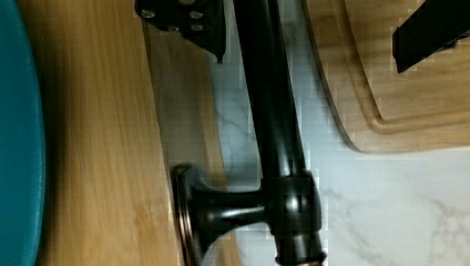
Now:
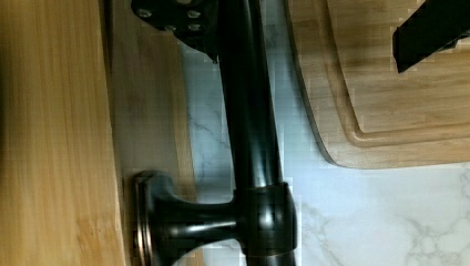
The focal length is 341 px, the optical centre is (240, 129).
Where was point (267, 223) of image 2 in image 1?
[293, 207]
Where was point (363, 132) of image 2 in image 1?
[384, 119]
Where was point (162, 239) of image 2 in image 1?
[200, 223]
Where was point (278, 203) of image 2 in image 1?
[304, 191]
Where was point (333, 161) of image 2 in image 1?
[355, 148]
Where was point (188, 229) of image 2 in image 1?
[223, 214]
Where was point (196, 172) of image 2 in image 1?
[226, 163]
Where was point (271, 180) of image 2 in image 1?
[295, 169]
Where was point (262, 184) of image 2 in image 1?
[287, 173]
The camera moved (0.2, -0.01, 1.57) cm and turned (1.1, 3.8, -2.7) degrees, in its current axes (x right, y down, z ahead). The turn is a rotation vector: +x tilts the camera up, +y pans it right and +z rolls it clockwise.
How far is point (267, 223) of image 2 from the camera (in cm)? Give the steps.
Same point in image 1: (293, 207)
Lens distortion: small
With the camera's turn undone = (293, 207) rotated by (-1.1, -3.8, 2.7) degrees = (266, 215)
Disparity in y = 215 - 223 = -8 px, too small to triangulate
Depth by eye ≈ 14.2 cm
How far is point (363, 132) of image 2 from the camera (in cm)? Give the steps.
Same point in image 1: (384, 119)
Lens distortion: small
With the camera's turn undone = (384, 119) rotated by (-1.1, -3.8, 2.7) degrees = (358, 132)
Disparity in x = 358 - 363 = -5 px, too small to triangulate
Depth by eye ≈ 21.9 cm
